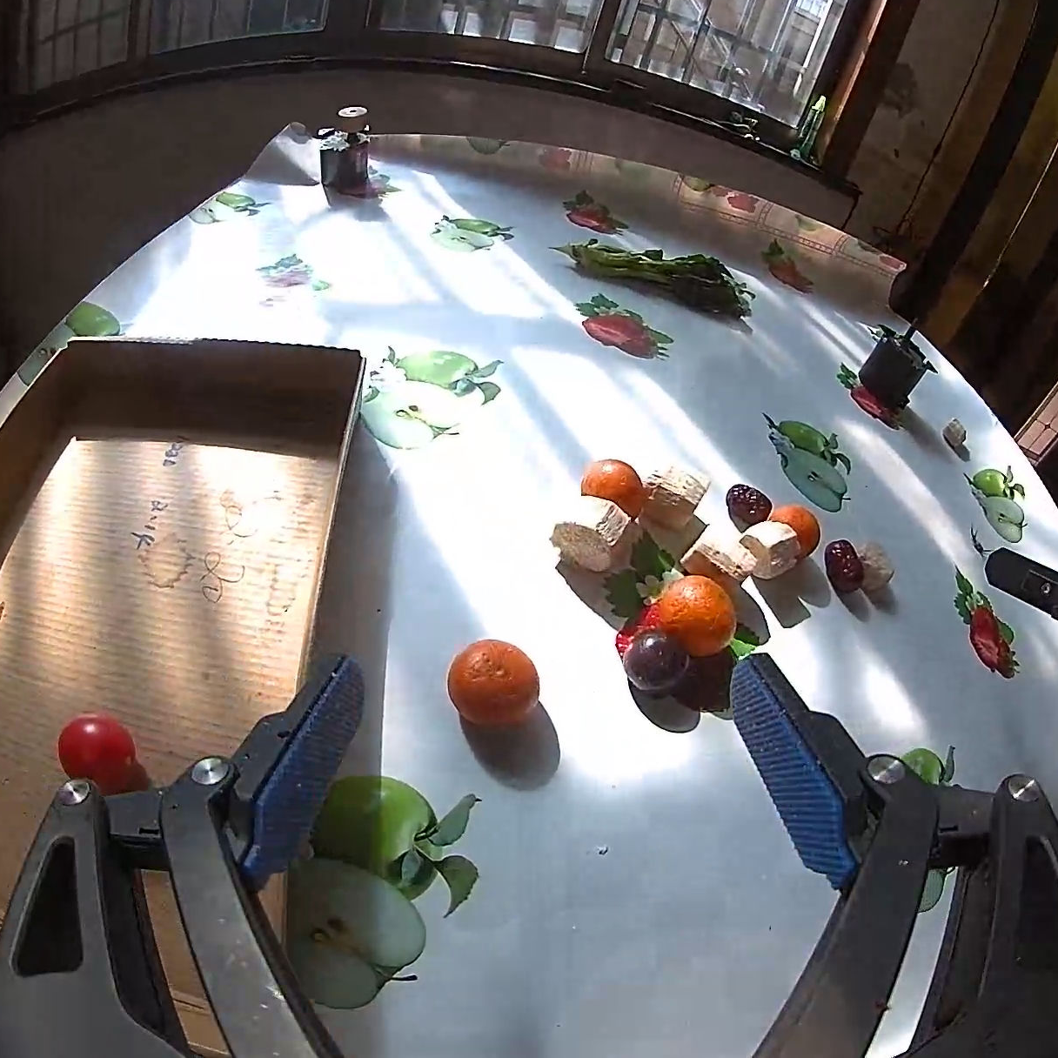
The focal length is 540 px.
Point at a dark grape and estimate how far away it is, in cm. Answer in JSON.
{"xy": [655, 659], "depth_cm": 20.6}
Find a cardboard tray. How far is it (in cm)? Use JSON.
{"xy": [128, 552], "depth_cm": 18.6}
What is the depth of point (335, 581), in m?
0.214
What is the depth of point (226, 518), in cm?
21.2
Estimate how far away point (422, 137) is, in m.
0.536
